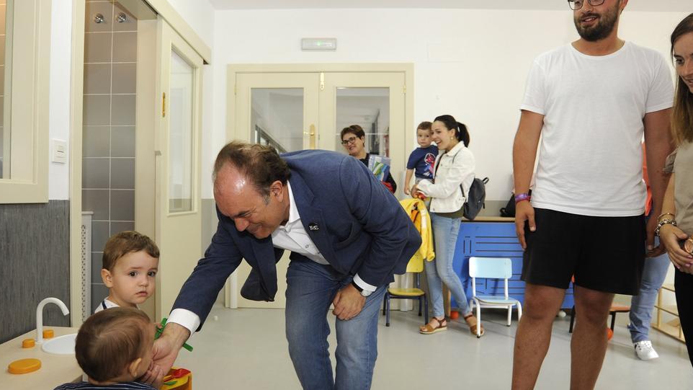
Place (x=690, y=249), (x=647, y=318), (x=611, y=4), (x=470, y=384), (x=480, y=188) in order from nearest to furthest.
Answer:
(x=690, y=249) < (x=611, y=4) < (x=470, y=384) < (x=647, y=318) < (x=480, y=188)

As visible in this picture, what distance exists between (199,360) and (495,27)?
3.41 meters

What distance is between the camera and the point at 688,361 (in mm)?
2772

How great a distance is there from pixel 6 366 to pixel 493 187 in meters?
3.62

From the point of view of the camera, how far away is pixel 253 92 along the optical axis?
4079 millimetres

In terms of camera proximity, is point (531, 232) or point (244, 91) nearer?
point (531, 232)

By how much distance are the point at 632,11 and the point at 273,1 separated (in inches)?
117

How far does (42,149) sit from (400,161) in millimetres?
2822

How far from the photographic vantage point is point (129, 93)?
3.37m

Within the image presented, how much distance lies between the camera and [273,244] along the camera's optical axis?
150cm

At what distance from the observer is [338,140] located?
13.5 feet

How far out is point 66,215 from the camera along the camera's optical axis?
191 centimetres

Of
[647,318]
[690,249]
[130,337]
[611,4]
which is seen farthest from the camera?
[647,318]

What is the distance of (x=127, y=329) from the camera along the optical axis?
106 cm

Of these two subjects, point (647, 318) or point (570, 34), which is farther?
point (570, 34)

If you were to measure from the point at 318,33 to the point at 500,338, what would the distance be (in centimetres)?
274

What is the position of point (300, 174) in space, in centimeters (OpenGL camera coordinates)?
(-13, 6, -141)

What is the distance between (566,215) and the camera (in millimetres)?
1604

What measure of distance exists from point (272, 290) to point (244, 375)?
42.4 inches

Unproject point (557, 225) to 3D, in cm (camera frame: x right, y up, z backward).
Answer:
(69, -10, -161)

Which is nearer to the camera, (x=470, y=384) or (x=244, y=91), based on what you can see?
(x=470, y=384)

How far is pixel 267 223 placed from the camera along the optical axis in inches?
51.3

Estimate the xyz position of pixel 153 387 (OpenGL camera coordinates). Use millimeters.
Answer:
(-440, -437, -1097)
